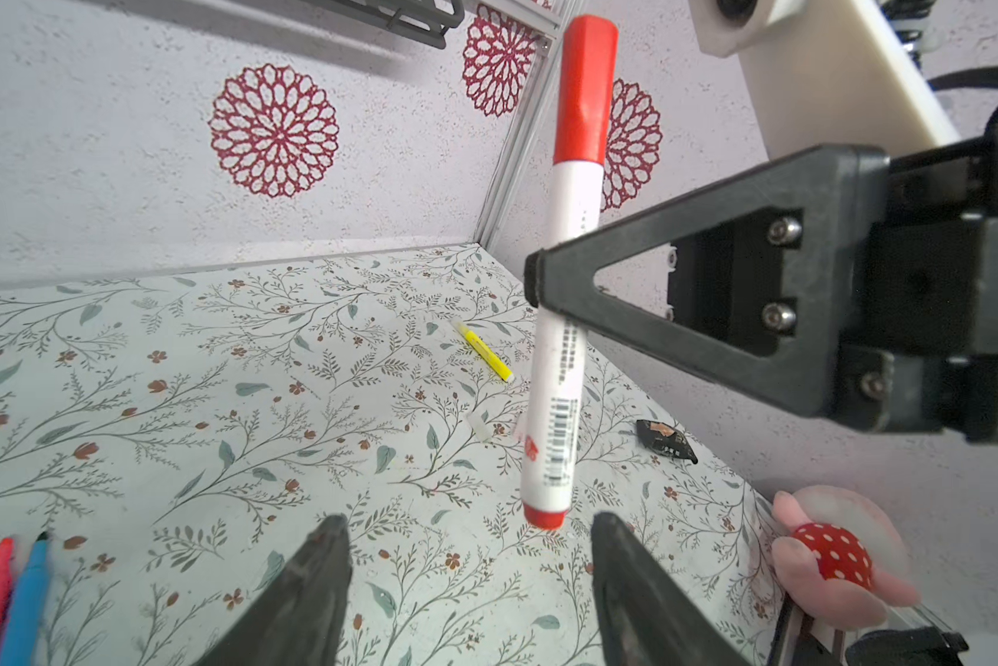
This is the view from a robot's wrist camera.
- A rangefinder aimed at the red pen cap @ x=585, y=92 accidentally measured the small pale cap @ x=480, y=427 instead. Is the resulting reading for the red pen cap @ x=585, y=92 too high or too low?
- too high
- If the two objects were slid sideways until they lined up along the camera's line of sight, which would block the other from view, the small pale cap @ x=480, y=427 or the red pen cap @ x=585, y=92?
- the red pen cap
- A horizontal line sweeps up the photo from the bottom edge. Which of the red pen cap @ x=585, y=92 or the small pale cap @ x=480, y=427 does it touch first?
- the small pale cap
